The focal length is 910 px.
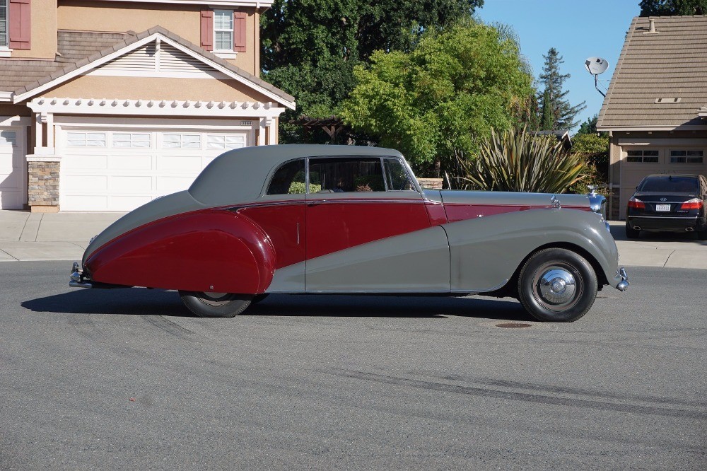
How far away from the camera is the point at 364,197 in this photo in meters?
9.29

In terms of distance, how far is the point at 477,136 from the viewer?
106ft

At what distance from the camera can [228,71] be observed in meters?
25.5

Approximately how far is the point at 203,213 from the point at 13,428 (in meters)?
3.95

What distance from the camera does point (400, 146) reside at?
3319 cm

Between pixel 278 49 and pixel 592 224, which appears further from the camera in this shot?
pixel 278 49

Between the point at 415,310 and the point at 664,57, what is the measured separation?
24.4m

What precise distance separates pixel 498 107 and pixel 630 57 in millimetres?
4856

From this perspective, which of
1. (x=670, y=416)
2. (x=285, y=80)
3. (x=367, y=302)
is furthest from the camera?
(x=285, y=80)

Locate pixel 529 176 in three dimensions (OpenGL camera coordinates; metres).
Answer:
(3.52, 1.18, -18.27)

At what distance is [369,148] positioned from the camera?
9.50 m

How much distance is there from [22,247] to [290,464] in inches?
542

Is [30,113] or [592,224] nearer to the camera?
[592,224]

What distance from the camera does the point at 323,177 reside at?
9.44m

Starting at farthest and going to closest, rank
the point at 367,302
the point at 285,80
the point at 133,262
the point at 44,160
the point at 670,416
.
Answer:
the point at 285,80, the point at 44,160, the point at 367,302, the point at 133,262, the point at 670,416

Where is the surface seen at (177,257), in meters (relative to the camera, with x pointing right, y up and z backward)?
(-1.76, -0.22, -9.08)

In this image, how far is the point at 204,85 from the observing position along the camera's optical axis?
2567cm

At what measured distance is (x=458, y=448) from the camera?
5.20m

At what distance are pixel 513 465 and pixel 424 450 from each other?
525mm

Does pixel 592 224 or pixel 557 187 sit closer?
pixel 592 224

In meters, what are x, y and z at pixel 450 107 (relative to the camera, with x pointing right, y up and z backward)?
(3.37, 4.49, -31.84)

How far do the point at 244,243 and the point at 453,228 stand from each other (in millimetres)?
2112

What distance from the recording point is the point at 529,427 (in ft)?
18.5
